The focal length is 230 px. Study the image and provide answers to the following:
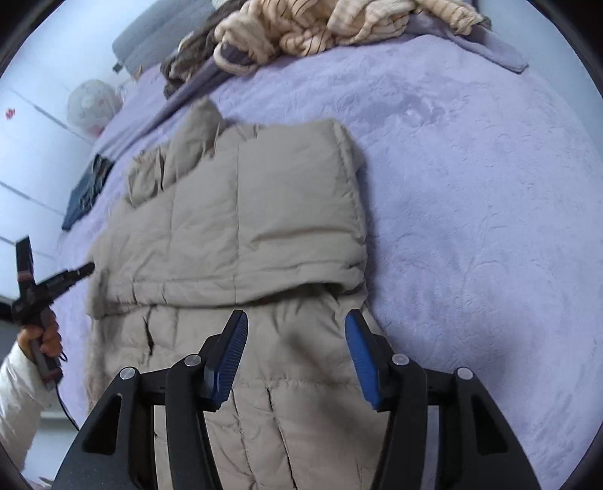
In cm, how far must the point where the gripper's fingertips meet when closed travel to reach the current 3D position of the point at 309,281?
3.9

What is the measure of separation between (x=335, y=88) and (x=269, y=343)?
0.317m

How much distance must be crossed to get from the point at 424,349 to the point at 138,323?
311 millimetres

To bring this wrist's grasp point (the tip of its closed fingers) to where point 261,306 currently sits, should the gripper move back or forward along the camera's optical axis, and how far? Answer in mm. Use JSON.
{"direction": "forward", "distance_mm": 44}

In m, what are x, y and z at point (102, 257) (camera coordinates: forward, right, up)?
(0.321, -0.359, -0.002)

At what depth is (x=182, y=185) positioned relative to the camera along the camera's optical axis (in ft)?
0.823

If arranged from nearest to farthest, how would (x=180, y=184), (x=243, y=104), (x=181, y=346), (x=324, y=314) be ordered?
(x=324, y=314)
(x=181, y=346)
(x=180, y=184)
(x=243, y=104)

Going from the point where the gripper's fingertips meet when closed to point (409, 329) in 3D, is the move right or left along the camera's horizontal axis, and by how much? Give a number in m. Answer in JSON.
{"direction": "right", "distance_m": 0.084}

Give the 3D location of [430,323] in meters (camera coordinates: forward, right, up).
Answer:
(0.146, 0.101, -0.050)

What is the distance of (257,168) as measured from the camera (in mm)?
210

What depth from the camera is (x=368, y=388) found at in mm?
73

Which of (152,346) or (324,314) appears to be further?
(152,346)

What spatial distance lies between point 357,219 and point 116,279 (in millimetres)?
343

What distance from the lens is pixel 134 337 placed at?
23.6cm

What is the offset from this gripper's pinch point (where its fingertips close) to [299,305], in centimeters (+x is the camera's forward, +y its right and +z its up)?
(3.2, 0.2, 0.1)

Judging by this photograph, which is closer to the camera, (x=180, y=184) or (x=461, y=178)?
(x=461, y=178)

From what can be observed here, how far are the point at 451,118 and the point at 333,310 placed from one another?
241 mm

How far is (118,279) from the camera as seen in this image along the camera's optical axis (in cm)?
27.1

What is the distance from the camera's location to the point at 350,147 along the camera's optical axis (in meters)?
0.188

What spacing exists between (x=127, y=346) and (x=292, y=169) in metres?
0.310

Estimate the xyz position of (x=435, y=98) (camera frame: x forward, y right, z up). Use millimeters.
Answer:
(191, 168, 189)

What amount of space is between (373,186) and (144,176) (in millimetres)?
331

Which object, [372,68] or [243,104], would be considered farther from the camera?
[243,104]

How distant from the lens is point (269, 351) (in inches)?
6.04

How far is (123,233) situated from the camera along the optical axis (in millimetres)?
301

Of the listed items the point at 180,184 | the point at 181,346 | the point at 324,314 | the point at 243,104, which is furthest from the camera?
the point at 243,104

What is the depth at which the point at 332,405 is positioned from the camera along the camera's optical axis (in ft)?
0.431
